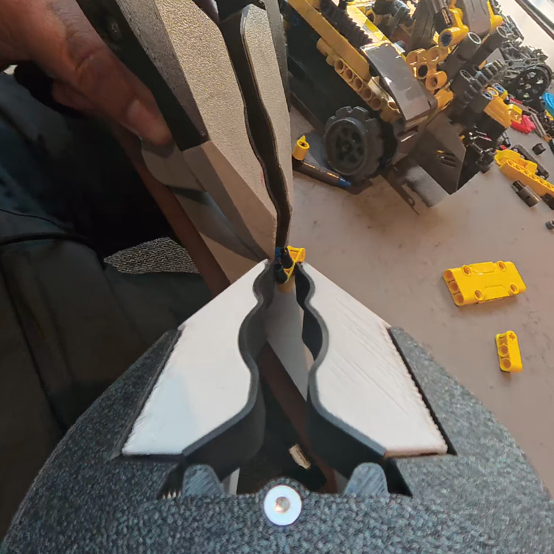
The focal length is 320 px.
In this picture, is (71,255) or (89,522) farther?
(71,255)

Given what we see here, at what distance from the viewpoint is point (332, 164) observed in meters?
0.203

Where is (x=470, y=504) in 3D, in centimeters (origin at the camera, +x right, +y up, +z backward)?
(3.3, -3.9, -5.2)

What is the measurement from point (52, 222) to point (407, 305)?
277 mm

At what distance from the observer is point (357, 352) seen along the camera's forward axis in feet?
0.281

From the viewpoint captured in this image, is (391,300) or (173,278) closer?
(391,300)

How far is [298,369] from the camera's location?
5.73 inches

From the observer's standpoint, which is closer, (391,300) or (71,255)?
(391,300)

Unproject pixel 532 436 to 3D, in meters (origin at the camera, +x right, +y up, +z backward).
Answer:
(0.138, -0.086, -0.165)

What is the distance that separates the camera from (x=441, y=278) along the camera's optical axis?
0.646ft

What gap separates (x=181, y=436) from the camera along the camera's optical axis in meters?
0.064

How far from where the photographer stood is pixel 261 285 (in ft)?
0.392

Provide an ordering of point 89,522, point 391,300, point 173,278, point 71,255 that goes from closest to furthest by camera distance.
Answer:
1. point 89,522
2. point 391,300
3. point 71,255
4. point 173,278

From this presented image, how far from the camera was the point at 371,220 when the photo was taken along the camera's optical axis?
0.202 m

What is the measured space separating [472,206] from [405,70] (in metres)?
0.119

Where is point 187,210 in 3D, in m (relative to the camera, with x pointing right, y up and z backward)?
(-0.045, 0.033, -0.167)

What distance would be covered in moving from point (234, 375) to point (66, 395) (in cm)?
18.0

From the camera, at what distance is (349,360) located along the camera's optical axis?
8.3cm

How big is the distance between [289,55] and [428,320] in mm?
184

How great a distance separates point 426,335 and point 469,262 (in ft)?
0.233

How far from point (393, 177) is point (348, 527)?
220mm

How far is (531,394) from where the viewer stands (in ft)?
0.582

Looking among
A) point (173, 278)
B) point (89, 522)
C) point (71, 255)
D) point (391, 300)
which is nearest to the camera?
point (89, 522)
